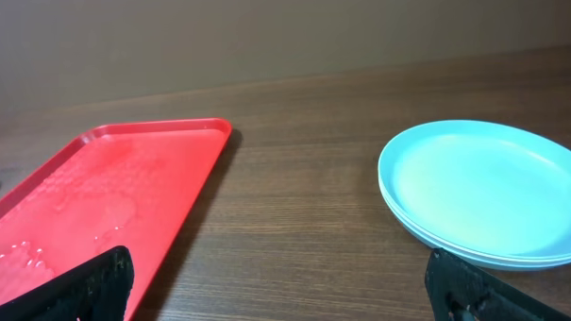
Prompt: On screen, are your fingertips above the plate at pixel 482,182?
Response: no

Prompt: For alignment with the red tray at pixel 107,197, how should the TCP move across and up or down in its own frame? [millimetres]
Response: left by 228 / down by 151

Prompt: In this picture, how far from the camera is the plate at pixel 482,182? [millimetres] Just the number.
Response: 300

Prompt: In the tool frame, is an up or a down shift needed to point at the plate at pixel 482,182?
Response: down

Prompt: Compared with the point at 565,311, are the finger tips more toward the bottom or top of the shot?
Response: top

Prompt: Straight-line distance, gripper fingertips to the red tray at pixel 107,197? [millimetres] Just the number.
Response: 380

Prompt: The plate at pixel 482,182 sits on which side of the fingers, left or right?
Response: right

